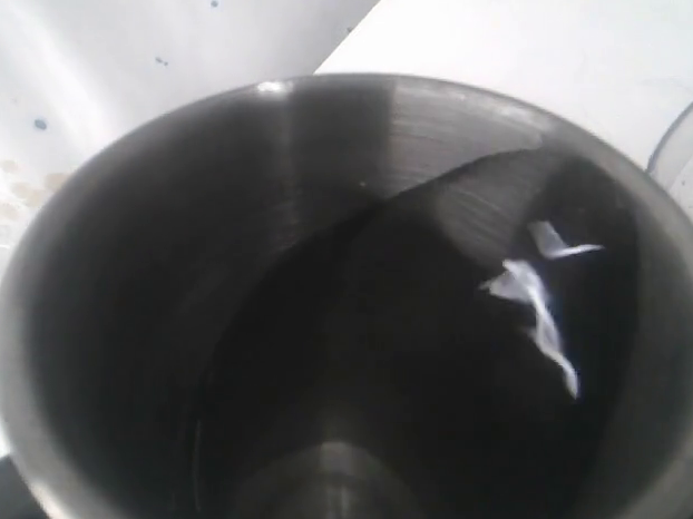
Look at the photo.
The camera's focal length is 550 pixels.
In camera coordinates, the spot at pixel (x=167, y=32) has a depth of 0.481 m.
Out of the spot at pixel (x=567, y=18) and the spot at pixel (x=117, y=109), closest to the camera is the spot at pixel (x=567, y=18).
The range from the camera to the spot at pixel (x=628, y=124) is 0.318 m.
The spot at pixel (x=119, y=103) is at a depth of 0.506 m.
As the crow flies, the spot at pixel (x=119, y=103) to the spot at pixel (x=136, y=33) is 0.067 m.
